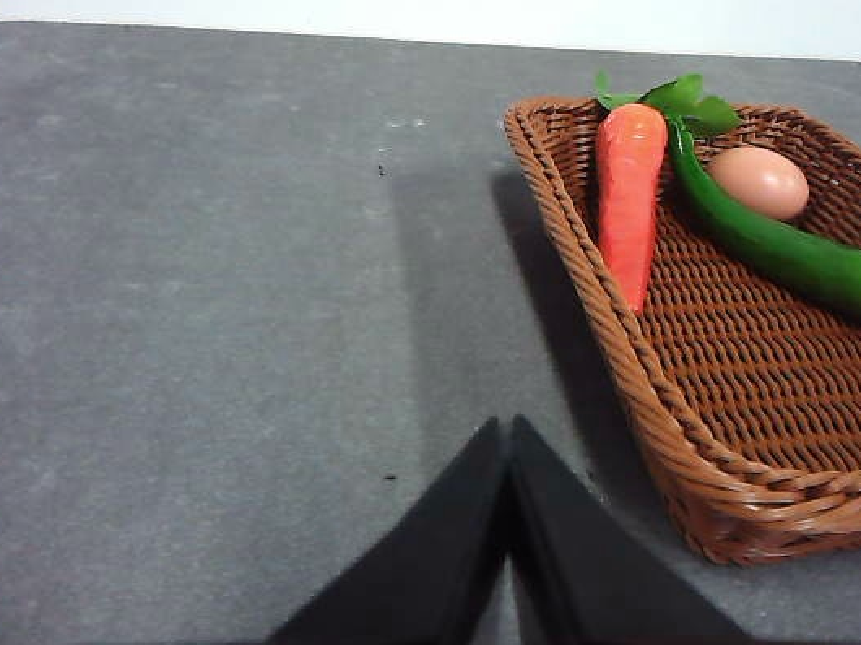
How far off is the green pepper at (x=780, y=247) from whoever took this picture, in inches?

About 14.6 in.

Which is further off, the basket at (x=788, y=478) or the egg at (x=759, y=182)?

That would be the egg.

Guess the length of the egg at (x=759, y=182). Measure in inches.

I'd put the egg at (x=759, y=182) at 2.2 in.

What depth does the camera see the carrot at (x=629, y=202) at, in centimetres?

Estimated at 36.5 cm.

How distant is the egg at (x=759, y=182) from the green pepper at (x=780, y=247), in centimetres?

Somewhere around 5.4 cm.

